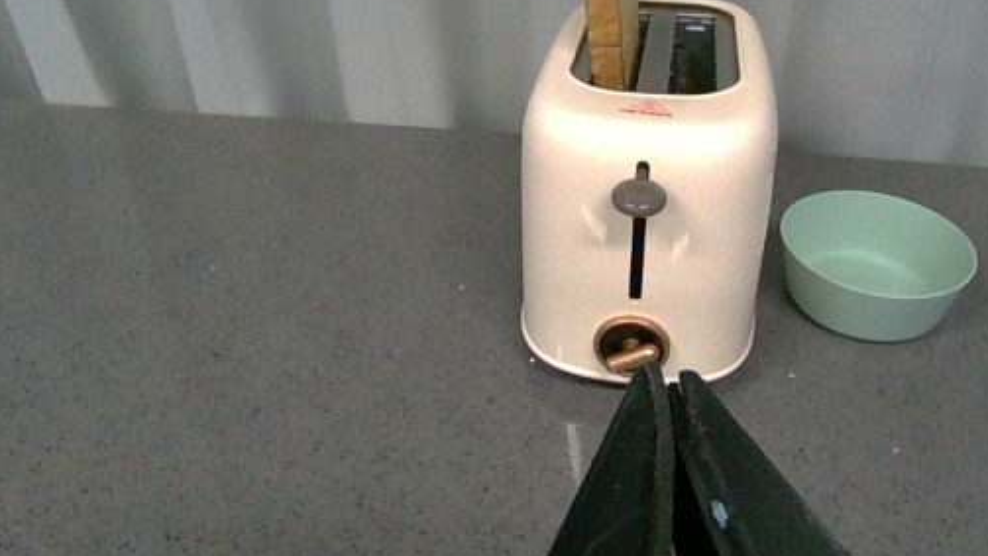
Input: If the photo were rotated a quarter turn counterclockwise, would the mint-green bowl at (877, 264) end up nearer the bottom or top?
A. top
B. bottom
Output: A
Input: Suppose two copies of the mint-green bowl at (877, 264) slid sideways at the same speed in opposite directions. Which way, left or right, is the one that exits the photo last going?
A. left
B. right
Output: A
